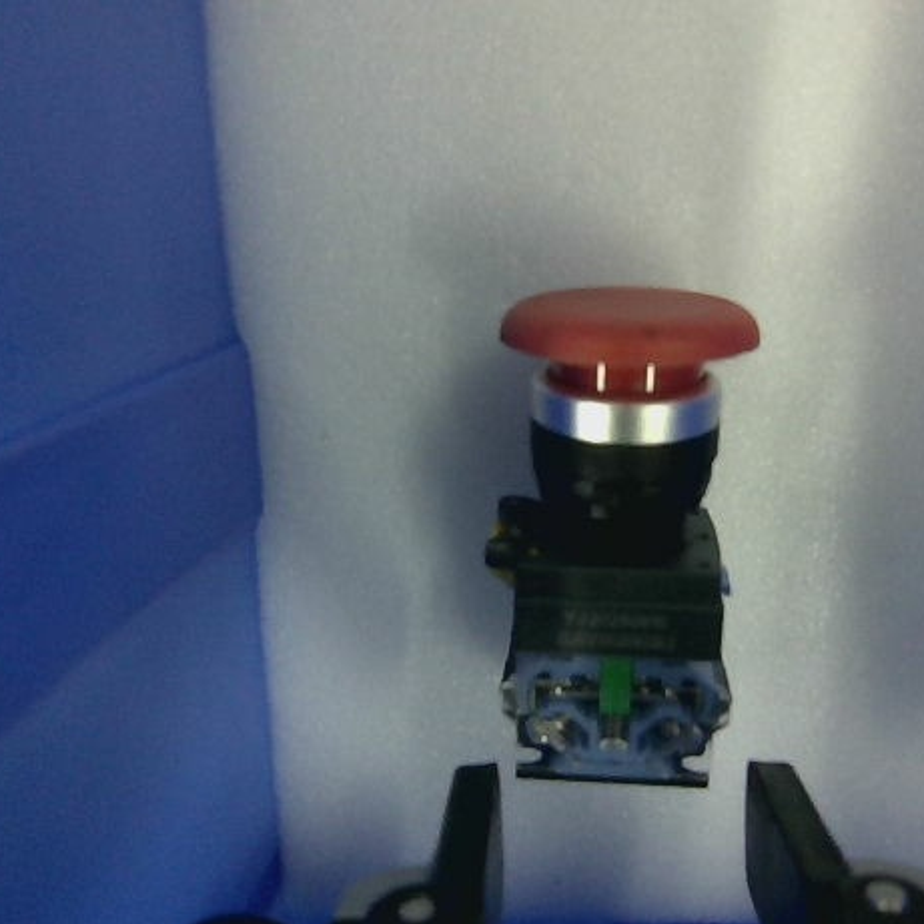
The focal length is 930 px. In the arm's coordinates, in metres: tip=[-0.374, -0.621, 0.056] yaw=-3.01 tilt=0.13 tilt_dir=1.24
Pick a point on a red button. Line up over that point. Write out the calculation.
Red button: at (614, 341)
Going straight down, the gripper lands at: (620, 735)
Gap right in the image ≈ 0.000 m
Gap up in the image ≈ 0.082 m
Image right, in the arm's axes = (cos(yaw), sin(yaw)) = (cos(-3.01), sin(-3.01)) = (-0.991, -0.131)
Image up, in the arm's axes = (-sin(yaw), cos(yaw)) = (0.131, -0.991)
Move = gap right * image right + gap up * image up = 0.000 * (-0.991, -0.131) + 0.082 * (0.131, -0.991) = (0.011, -0.081) m
Goal = tip + move = (-0.374, -0.621) + (0.011, -0.081) = (-0.363, -0.702) m
Distance to move = sqrt(0.011^2 + (-0.081)^2) = 0.082 m
Lined up already (within 0.02 m)? 0.082 >= 0.02, so no
